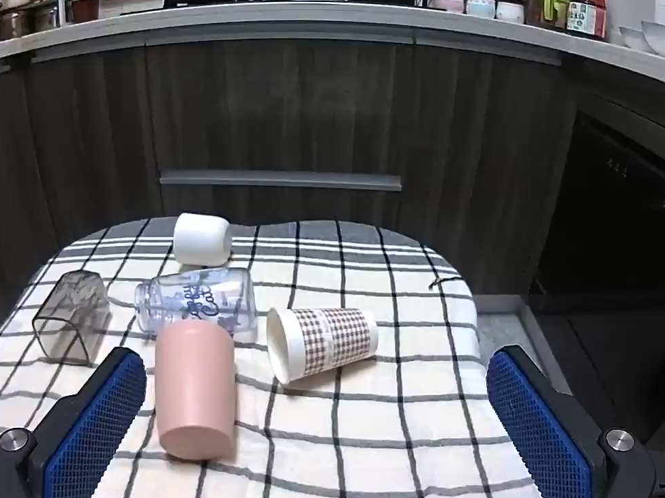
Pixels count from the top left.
shallower of the pink cup seen at x=195, y=386 and the white cup seen at x=203, y=238 ... The pink cup.
closer one (the dishwasher seen at x=650, y=227, the smoky square cup seen at x=71, y=319) ... The smoky square cup.
the checked paper cup seen at x=318, y=343 longest dimension ... 11.2 centimetres.
